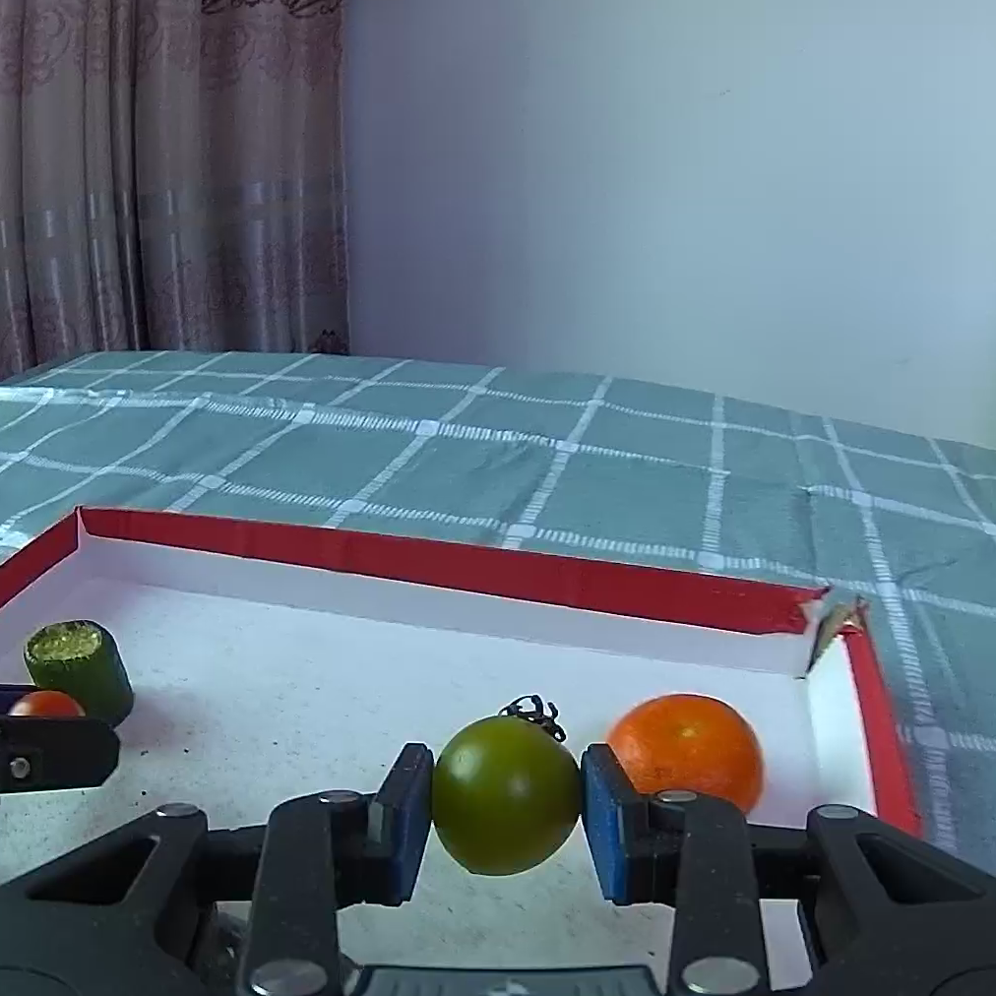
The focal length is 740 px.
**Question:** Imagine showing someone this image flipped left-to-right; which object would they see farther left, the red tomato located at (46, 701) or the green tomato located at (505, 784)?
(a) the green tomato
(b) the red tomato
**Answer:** a

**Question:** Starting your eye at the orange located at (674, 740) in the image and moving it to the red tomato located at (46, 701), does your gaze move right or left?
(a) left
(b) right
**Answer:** a

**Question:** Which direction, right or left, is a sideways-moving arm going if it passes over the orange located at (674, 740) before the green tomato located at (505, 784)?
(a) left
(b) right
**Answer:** a

